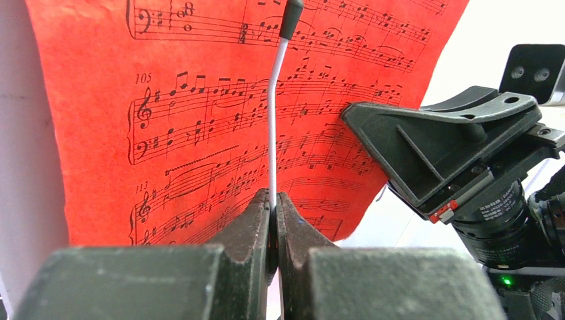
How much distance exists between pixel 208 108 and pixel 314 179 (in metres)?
0.109

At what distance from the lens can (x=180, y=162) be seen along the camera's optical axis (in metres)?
0.118

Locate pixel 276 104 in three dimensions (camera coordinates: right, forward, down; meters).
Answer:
(0.000, 0.150, -0.030)

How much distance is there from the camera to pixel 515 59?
0.728ft

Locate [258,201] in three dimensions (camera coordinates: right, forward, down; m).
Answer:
(-0.008, 0.123, 0.016)

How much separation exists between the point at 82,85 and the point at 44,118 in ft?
0.050

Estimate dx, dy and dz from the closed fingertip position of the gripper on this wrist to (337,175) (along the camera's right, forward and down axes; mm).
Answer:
(46, 59, -9)

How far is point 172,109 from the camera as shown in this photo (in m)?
0.103

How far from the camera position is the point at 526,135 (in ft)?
0.611

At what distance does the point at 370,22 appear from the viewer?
15.2 cm

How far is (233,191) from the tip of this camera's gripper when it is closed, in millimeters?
23

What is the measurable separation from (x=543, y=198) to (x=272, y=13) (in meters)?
0.243

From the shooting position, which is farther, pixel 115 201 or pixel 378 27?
pixel 378 27

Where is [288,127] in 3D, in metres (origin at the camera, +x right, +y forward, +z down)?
(0.007, 0.166, -0.021)

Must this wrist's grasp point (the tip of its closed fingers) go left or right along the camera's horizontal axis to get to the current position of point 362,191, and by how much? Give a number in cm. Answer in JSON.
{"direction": "right", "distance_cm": 6.8}

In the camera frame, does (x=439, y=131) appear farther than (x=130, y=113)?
Yes

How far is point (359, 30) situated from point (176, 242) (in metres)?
0.144

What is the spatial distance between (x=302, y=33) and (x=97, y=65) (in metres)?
0.090

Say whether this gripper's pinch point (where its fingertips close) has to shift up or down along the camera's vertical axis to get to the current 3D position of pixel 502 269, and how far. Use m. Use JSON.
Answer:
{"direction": "down", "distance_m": 0.072}

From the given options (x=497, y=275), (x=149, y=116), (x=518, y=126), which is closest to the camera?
(x=149, y=116)

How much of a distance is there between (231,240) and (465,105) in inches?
7.83

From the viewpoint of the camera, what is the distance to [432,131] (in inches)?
7.53

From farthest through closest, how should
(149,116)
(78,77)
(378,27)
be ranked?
(378,27) → (149,116) → (78,77)

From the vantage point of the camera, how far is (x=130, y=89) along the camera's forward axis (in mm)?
88

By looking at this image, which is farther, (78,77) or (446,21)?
(446,21)

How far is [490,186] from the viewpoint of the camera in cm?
18.6

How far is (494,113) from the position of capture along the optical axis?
181mm
